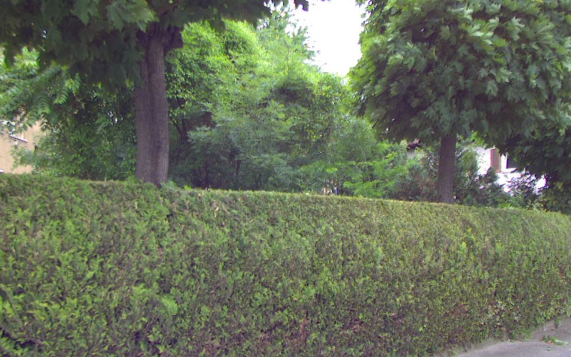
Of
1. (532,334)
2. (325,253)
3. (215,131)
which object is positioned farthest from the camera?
(215,131)

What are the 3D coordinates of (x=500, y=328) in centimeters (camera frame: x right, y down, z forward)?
(258, 175, 747)

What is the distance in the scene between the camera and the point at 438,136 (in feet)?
26.2

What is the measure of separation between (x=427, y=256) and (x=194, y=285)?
2.86m

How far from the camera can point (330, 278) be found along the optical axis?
16.1 ft

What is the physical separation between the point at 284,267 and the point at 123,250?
140 centimetres

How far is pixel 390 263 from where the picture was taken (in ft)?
18.1

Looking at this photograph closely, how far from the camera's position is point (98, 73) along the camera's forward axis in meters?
4.17

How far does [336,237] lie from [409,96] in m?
2.54

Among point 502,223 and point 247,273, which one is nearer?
point 247,273

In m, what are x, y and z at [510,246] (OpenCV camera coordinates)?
(2.62, 0.78, 7.34)

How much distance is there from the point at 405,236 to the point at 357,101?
2721mm

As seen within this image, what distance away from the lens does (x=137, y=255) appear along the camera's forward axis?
354 cm

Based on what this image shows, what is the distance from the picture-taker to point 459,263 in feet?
21.0

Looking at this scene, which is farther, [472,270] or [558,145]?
[558,145]

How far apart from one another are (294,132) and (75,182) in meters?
8.74

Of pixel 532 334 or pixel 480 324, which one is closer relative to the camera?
pixel 480 324

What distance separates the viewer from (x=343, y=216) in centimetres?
519

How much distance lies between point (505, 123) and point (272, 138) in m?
4.70

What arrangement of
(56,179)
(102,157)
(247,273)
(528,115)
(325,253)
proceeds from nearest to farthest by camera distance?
(56,179) → (247,273) → (325,253) → (528,115) → (102,157)

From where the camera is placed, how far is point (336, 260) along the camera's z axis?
4.98 m

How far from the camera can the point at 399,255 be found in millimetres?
5619

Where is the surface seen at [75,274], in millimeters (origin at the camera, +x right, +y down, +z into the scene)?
(-1169, 509, 3229)
